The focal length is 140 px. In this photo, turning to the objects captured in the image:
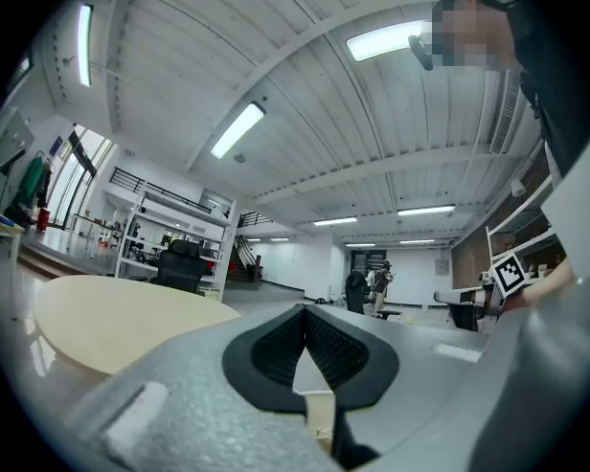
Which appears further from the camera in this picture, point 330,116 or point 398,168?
point 398,168

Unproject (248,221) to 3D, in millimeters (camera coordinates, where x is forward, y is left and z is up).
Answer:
(6360, 2100, 649)

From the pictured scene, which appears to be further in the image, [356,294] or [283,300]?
[283,300]

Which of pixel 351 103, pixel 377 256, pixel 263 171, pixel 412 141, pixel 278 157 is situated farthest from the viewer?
pixel 377 256

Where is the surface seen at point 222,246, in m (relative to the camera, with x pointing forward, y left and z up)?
(3.045, 1.614, -0.236)

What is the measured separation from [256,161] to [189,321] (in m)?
2.58

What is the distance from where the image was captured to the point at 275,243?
638.5 cm

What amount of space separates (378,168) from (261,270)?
586.1cm

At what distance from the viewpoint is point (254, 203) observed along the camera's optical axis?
3.83 metres

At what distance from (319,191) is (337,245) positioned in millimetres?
2947

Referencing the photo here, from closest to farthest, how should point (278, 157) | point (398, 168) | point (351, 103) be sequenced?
1. point (351, 103)
2. point (398, 168)
3. point (278, 157)

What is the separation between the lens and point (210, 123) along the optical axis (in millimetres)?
1611

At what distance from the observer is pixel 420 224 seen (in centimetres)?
354.7

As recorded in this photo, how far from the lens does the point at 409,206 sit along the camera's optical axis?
9.390 ft

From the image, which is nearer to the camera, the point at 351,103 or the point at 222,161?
the point at 351,103

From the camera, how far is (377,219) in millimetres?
3841

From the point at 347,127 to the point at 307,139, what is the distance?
56.5cm

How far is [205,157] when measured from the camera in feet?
7.69

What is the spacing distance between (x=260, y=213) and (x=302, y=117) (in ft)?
9.56

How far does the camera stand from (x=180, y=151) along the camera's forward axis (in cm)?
215.5

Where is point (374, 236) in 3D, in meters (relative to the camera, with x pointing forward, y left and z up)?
(5.056, -3.046, -0.003)

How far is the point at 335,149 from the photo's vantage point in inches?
75.32

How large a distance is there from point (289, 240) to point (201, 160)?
4.38m
